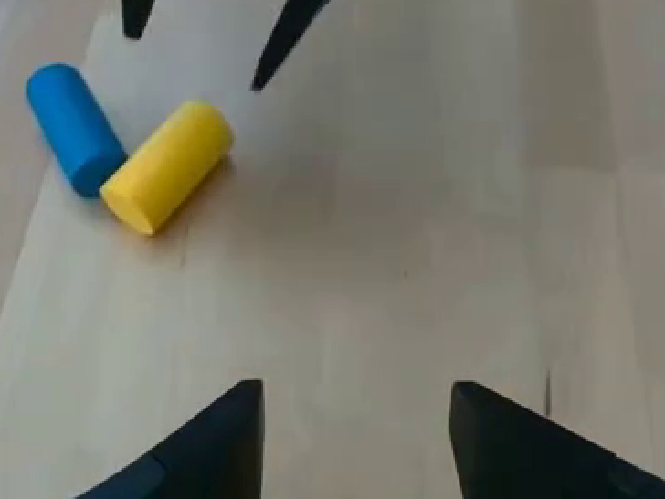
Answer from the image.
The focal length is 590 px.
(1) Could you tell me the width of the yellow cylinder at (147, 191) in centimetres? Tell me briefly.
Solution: 3cm or so.
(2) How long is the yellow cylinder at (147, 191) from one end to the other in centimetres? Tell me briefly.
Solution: Looks like 7cm.
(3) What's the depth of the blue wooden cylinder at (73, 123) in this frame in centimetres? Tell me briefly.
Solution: It's roughly 26cm from the lens.
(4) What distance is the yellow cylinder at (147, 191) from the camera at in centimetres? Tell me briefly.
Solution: The camera is 25cm from the yellow cylinder at (147, 191).
